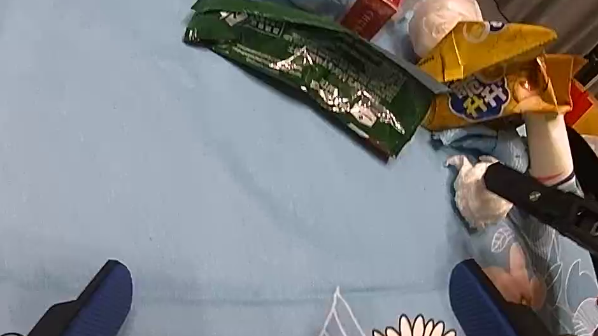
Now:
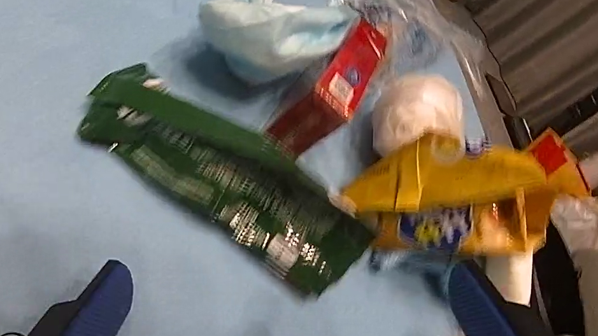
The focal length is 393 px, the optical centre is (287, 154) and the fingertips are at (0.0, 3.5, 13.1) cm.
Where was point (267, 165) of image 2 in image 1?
[342, 42]
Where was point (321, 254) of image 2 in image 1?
[394, 115]
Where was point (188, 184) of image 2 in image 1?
[281, 65]
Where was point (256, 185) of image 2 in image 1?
[334, 63]
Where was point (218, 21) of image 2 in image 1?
out of view
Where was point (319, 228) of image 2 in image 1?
[388, 94]
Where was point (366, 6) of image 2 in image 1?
out of view
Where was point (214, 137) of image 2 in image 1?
[300, 23]
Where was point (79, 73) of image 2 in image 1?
[174, 0]
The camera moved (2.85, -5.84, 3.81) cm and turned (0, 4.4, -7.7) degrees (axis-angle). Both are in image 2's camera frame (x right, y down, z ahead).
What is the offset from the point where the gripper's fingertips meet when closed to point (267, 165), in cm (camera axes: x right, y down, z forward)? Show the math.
In image 1: (342, 42)
Lens distortion: small
Without the rotation = (342, 42) rotated by (0, -4.4, 7.7) degrees = (326, 49)
Parallax in y = 49 - 165 = -116 px
Pixels from centre = 49 - 154 = -105 px
Depth = (focal length * move down - pixels from centre * move ahead) / parallax = (393 * (-5.84) - (-105) * 3.81) / (-116) = (-2295.12 - (-400.05)) / (-116) = -1895.07 / (-116) = 16.3 cm
Right of the camera = (x - centre x) * depth / focal length = (267 - 287) * 16.3 / 393 = -0.8 cm
Down from the camera = (y - centre y) * depth / focal length = (165 - 154) * 16.3 / 393 = 0.5 cm
Offset = (right, down, depth) - fingertips = (-0.8, 0.5, 16.3) - (0.0, 3.5, 13.1) = (-0.8, -3.0, 3.2) cm
Between the fingers? no
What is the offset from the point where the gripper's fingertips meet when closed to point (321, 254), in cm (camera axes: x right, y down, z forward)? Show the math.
In image 1: (394, 115)
Lens distortion: small
Without the rotation = (394, 115) rotated by (0, -4.4, 7.7) degrees = (366, 128)
Parallax in y = 128 - 254 = -126 px
Pixels from centre = 128 - 154 = -26 px
Depth = (focal length * move down - pixels from centre * move ahead) / parallax = (393 * (-5.84) - (-26) * 3.81) / (-126) = (-2295.12 - (-99.06)) / (-126) = -2196.06 / (-126) = 17.4 cm
Right of the camera ~ 1.6 cm
Down from the camera ~ 4.6 cm
Offset = (right, down, depth) - fingertips = (1.6, 4.6, 17.4) - (0.0, 3.5, 13.1) = (1.6, 1.1, 4.3) cm
Between the fingers? no
